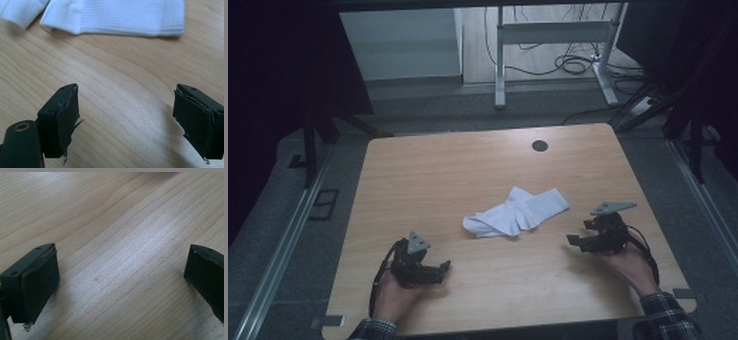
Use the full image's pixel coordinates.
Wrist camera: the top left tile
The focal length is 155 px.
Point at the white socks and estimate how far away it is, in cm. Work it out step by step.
Location: (115, 16)
Edges: (1, 18), (183, 18)
Apparent size = 183 − 1 = 182 px
Real size ≈ 17.5 cm
Distance = focal length × real size / apparent size = 155 × 17.5 / 182 = 14.9 cm
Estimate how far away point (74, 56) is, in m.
0.15
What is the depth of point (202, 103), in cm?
7.2
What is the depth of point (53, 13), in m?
0.16
